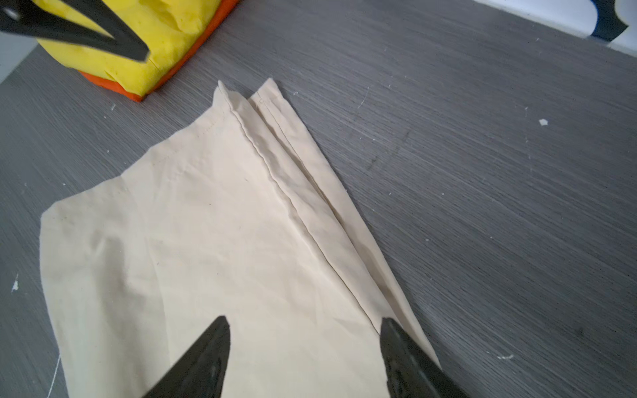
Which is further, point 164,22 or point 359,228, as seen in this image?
point 164,22

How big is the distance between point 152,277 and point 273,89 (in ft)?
0.83

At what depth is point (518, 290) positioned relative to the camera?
19.1 centimetres

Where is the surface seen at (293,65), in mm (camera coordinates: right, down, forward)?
(-15, -166, 290)

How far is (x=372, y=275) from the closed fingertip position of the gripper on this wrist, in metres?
0.14

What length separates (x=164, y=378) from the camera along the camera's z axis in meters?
0.06

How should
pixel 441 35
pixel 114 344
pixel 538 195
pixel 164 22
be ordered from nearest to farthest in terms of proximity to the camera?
1. pixel 538 195
2. pixel 114 344
3. pixel 441 35
4. pixel 164 22

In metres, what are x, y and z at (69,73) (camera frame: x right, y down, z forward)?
(-0.383, -0.195, 0.362)

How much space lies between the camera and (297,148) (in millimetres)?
259

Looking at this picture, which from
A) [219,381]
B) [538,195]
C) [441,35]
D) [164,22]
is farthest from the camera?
[164,22]

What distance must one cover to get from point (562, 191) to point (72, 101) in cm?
62.7

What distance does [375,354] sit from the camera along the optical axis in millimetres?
197

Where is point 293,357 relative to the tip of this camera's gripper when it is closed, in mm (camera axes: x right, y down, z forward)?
(-9, 85, 112)

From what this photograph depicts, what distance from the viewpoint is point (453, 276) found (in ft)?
0.66

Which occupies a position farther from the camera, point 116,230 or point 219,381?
point 116,230

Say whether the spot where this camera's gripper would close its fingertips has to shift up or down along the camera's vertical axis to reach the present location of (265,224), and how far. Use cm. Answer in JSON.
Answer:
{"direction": "up", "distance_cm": 2.7}

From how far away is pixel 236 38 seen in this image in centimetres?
31.8

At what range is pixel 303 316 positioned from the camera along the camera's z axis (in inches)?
8.40

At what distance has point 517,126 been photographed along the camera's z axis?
0.23m

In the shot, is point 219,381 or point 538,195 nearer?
point 219,381

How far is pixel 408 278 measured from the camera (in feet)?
0.68

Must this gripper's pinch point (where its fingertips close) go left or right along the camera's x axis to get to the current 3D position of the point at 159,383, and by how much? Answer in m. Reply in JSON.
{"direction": "left", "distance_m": 0.039}

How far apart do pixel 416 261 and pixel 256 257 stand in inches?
6.23

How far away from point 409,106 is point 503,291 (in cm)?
19.0

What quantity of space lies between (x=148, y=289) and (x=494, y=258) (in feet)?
1.14

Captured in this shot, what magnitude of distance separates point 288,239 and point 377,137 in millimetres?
143

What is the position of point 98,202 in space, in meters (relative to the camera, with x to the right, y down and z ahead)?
(-0.266, 0.001, 0.288)
